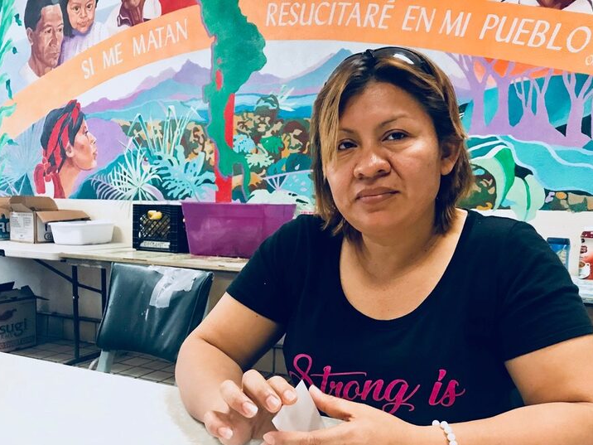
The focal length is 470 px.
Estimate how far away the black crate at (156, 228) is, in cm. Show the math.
Edge pixels: (132, 228), (185, 228)
Actual span ≈ 32.5 cm
Span in the image = 185 − 132 = 53 px
Distance from the camera = focal length × actual span / span in the image = 470 × 32.5 / 53 = 288.2 cm
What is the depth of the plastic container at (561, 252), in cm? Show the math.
Edge pixels: (567, 238), (567, 269)
Actual span ≈ 14.3 cm
Span in the image = 269 − 238 = 31 px
Distance from the camera = focal length × actual span / span in the image = 470 × 14.3 / 31 = 216.8 cm
